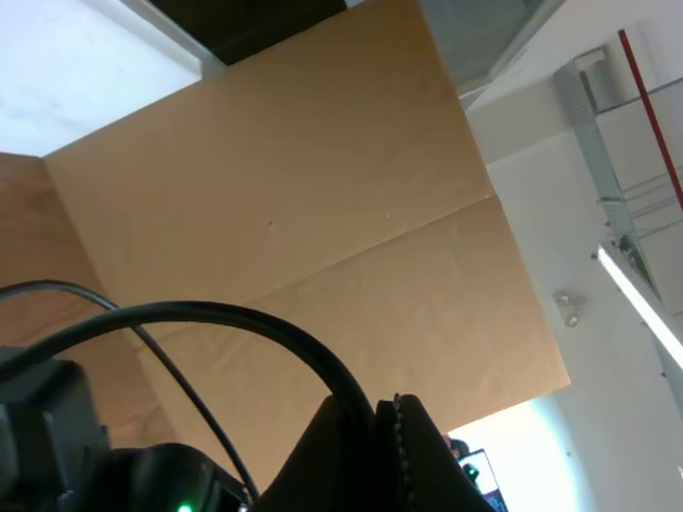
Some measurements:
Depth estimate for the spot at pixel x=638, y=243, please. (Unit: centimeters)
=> 289.9cm.
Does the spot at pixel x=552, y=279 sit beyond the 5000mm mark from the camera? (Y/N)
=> N
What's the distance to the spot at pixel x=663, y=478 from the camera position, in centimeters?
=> I'd say 348.0cm.
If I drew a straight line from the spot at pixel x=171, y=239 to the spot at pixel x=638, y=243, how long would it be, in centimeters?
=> Best guess: 302.0cm.
